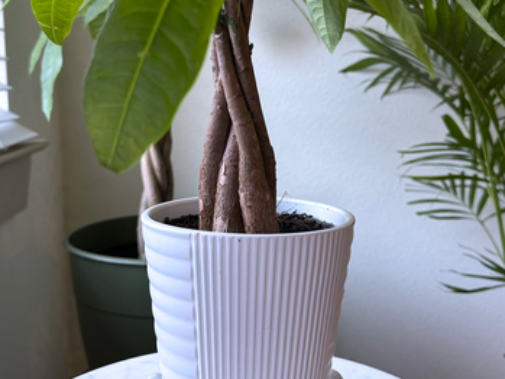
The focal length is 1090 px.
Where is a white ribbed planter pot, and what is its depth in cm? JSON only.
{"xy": [246, 326], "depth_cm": 81.6}
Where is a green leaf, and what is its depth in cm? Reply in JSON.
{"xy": [156, 29], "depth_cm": 65.1}
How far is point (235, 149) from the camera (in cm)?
86.6
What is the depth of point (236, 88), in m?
0.84
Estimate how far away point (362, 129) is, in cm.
166.8
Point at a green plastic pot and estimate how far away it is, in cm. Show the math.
Position in the image: (112, 291)
Opposite edges: (102, 222), (120, 359)
Span in pixels = sqrt((120 - 102)**2 + (359 - 222)**2) = 138 px
Actual span ~ 18.0 cm
Distance = focal length * actual span / span in pixels = 1090 * 18.0 / 138 = 142.2 cm
